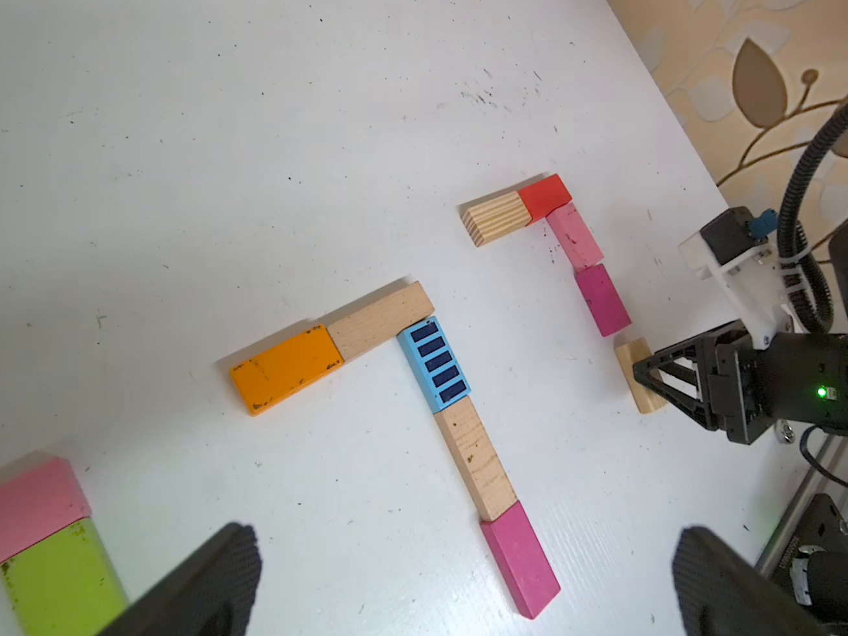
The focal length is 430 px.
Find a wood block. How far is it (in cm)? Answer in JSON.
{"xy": [369, 326], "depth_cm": 28.7}
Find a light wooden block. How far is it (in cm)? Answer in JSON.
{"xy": [494, 218], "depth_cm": 36.9}
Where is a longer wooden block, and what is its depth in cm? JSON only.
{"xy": [486, 479], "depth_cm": 28.7}
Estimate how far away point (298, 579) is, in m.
0.234
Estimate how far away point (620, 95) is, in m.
0.555
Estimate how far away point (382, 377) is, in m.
0.292
